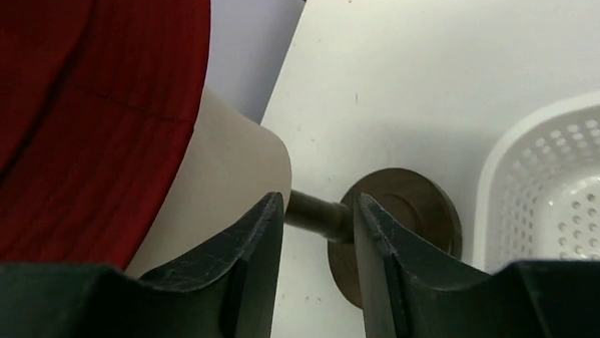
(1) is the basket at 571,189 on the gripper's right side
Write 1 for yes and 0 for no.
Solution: 1
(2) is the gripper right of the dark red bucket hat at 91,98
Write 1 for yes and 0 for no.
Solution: 1
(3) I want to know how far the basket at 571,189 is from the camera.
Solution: about 32.3 cm
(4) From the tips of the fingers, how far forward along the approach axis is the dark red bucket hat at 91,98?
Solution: about 3.2 cm
